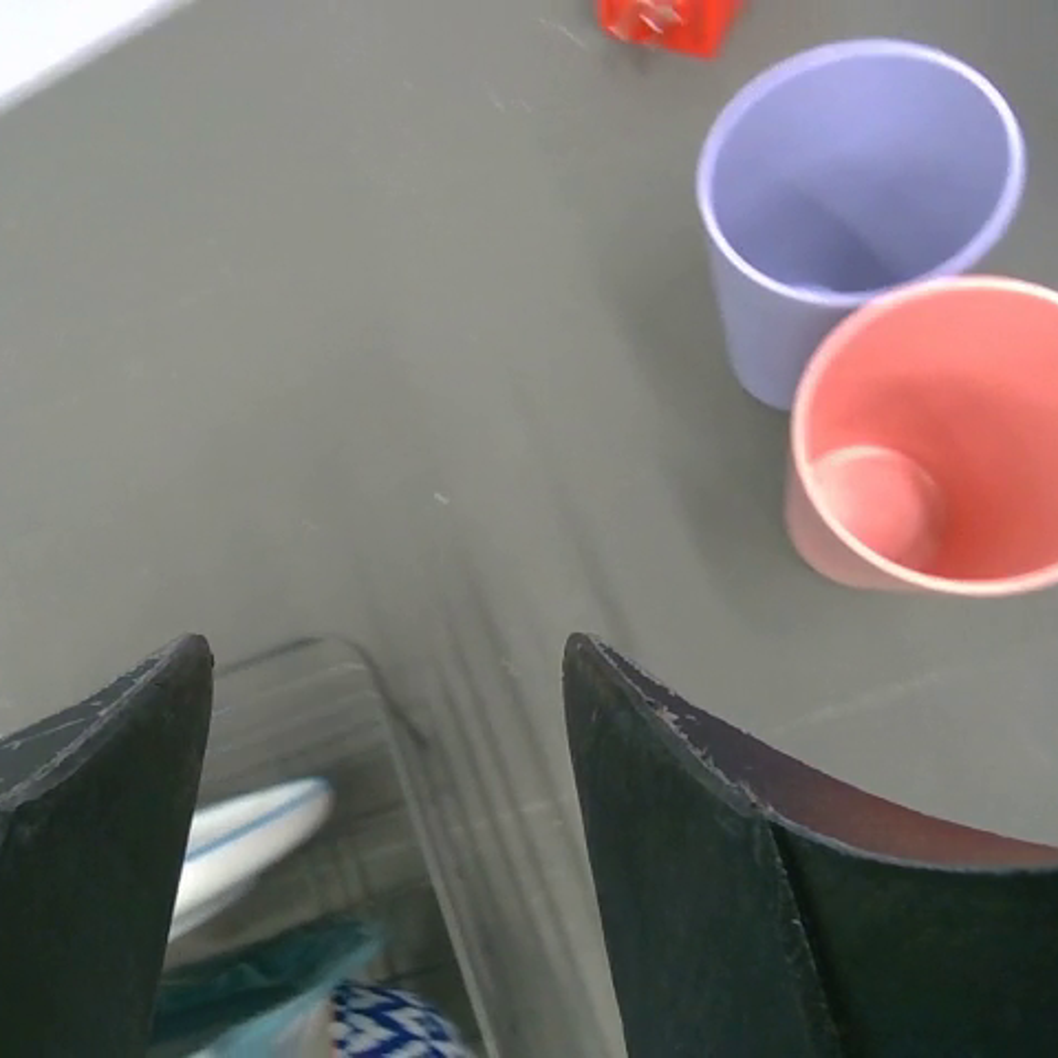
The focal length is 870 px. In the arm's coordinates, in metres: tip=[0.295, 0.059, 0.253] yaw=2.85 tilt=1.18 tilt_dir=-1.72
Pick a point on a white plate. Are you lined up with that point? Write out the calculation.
White plate: pixel (239, 836)
Where the gripper would land if lowered straight down: (577, 735)
Error right in the image ≈ -0.081 m
Error up in the image ≈ -0.036 m
Image right, in the arm's axes = (cos(yaw), sin(yaw)) = (cos(2.85), sin(2.85)) = (-0.958, 0.287)
Image up, in the arm's axes = (-sin(yaw), cos(yaw)) = (-0.287, -0.958)
Move = error right * image right + error up * image up = -0.081 * (-0.958, 0.287) + (-0.036) * (-0.287, -0.958) = (0.088, 0.011) m
Goal = tip + move = (0.295, 0.059) + (0.088, 0.011) = (0.383, 0.070) m
Length of the move = sqrt(0.088^2 + 0.011^2) = 0.089 m
Lined up (within 0.02 m)? 0.089 >= 0.02, so no
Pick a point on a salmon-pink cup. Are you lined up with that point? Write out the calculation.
Salmon-pink cup: pixel (953, 408)
Where the gripper would land if lowered straight down: (577, 735)
Error right in the image ≈ 0.141 m
Error up in the image ≈ 0.100 m
Image right, in the arm's axes = (cos(yaw), sin(yaw)) = (cos(2.85), sin(2.85)) = (-0.958, 0.287)
Image up, in the arm's axes = (-sin(yaw), cos(yaw)) = (-0.287, -0.958)
Move = error right * image right + error up * image up = 0.141 * (-0.958, 0.287) + 0.100 * (-0.287, -0.958) = (-0.164, -0.055) m
Goal = tip + move = (0.295, 0.059) + (-0.164, -0.055) = (0.131, 0.004) m
Length of the move = sqrt((-0.164)^2 + (-0.055)^2) = 0.173 m
Lined up (within 0.02 m)? 0.173 >= 0.02, so no
